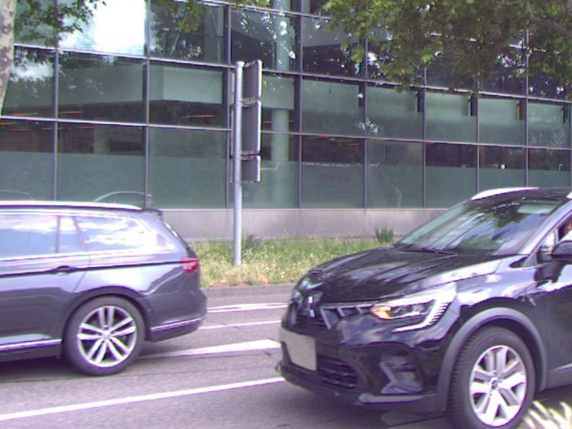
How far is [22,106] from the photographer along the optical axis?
2185 cm

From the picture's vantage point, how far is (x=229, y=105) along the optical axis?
106 ft

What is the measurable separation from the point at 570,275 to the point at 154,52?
19.8 m

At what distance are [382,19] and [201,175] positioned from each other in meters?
44.5

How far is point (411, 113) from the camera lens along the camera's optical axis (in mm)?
36101

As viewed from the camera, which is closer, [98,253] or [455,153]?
[98,253]

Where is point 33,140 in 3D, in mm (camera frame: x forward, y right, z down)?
(22072, -7042, -2016)

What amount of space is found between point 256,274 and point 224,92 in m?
26.6

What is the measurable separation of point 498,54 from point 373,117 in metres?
16.5

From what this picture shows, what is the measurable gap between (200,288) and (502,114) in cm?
3493

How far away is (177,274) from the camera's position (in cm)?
699

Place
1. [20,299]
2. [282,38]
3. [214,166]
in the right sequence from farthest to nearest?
[214,166], [282,38], [20,299]

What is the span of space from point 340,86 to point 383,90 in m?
3.75

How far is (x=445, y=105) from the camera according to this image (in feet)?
113

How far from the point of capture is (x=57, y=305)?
255 inches

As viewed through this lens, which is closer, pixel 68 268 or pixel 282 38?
pixel 68 268

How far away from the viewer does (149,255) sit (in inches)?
274

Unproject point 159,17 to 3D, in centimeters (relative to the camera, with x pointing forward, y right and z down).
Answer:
(1705, -278, -421)

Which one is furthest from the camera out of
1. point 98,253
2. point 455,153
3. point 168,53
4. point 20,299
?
point 455,153

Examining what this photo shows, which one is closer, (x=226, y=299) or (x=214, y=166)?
(x=226, y=299)

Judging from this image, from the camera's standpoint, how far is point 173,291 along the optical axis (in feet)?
22.8

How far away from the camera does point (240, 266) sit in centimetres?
719

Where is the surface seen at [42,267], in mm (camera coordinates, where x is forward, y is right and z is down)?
(6460, -1979, 408)
